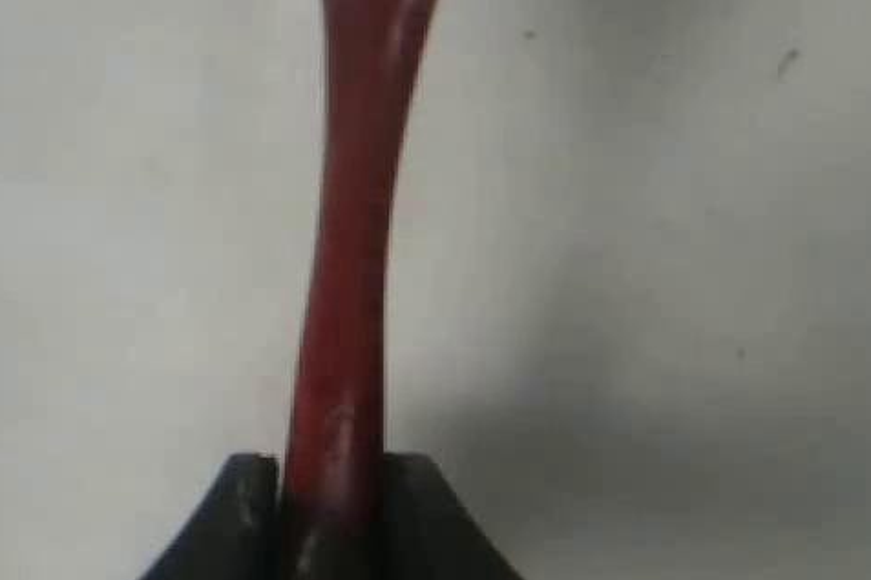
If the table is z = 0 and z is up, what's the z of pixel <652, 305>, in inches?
0.0
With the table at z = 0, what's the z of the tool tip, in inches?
1.4
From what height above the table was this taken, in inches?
5.0
